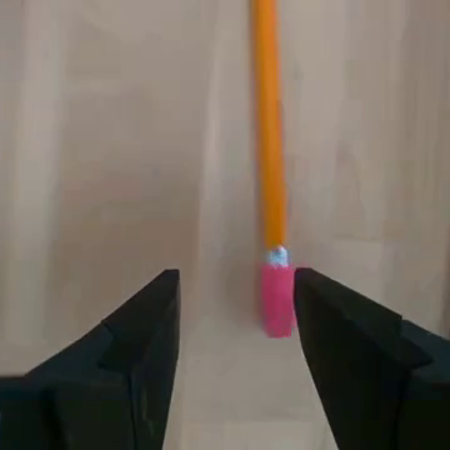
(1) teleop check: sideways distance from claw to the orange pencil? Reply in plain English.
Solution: The arm's lateral step to align the jaws with the orange pencil is 1.4 cm right.
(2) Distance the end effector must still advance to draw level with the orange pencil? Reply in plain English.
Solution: Only counting the approach direction, the orange pencil is forward of the fingertip plane by 2.7 cm.
